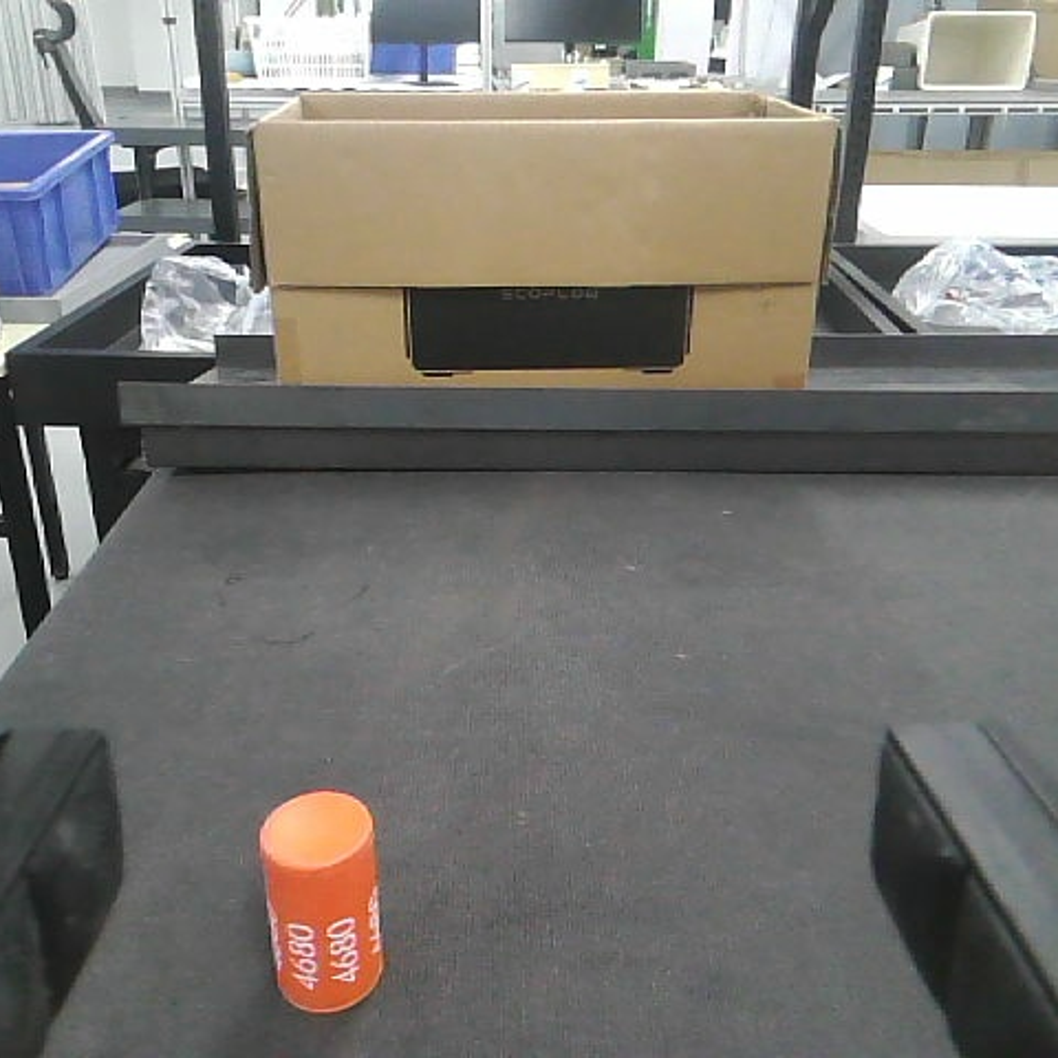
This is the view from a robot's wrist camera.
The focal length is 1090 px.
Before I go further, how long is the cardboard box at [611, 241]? close to 45.7 centimeters
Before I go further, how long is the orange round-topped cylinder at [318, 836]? close to 9.0 centimeters
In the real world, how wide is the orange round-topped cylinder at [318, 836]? Looks like 4.5 centimeters.
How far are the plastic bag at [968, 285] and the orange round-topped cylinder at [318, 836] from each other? Approximately 145.7 centimeters.
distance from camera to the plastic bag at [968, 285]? 160.0 centimeters or so.
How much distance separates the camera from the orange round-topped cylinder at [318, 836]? About 44.1 centimeters from the camera.
